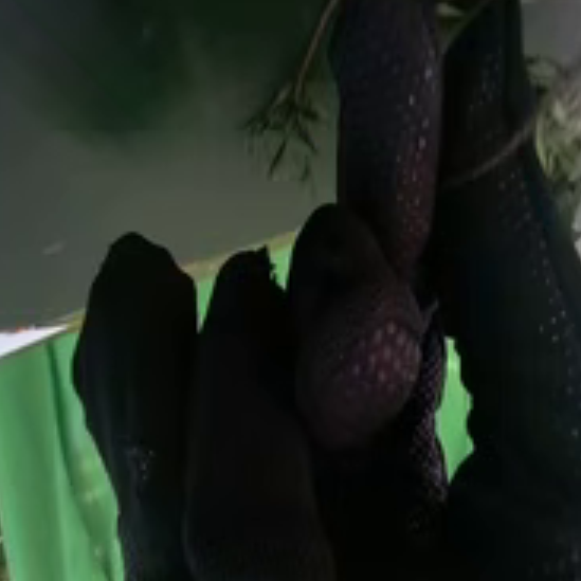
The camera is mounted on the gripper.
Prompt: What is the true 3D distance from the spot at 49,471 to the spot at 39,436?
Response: about 0.07 metres

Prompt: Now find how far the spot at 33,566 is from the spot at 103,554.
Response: about 0.22 metres

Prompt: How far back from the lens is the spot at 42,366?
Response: about 1.22 metres

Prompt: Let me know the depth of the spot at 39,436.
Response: about 1.21 metres

